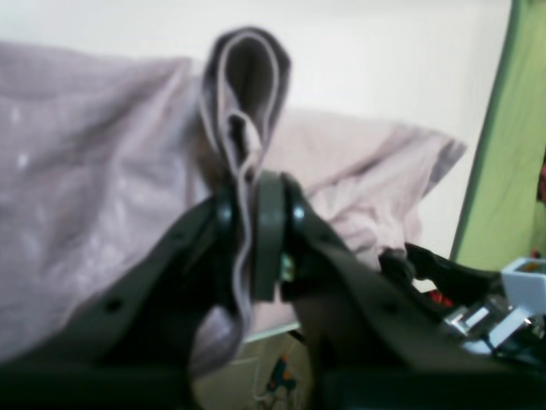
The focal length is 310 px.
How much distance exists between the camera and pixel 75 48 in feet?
0.456

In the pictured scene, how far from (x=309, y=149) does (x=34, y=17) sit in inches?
6.81

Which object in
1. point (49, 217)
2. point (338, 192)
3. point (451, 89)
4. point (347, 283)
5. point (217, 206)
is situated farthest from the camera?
point (451, 89)

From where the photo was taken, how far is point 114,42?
15.0 cm

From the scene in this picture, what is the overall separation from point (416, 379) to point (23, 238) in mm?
164

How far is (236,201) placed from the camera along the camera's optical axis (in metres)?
0.100

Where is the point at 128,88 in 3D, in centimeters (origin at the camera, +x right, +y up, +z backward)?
(-7.3, 5.8, -15.1)

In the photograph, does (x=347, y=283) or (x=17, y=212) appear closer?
(x=347, y=283)

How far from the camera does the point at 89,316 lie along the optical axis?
59mm

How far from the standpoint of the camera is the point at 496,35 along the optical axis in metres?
0.438

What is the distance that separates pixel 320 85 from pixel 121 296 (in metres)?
0.225

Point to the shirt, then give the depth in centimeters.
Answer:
(25, 171), 13.2 centimeters

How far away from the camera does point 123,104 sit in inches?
5.93

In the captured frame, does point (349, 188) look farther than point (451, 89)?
No

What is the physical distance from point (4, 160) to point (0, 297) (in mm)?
63

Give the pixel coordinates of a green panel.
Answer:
[509,142]

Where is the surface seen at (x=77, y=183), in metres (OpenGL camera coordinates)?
(-0.096, 0.010, -0.145)

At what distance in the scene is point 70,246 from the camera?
14.7 centimetres

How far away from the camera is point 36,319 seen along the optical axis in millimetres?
141
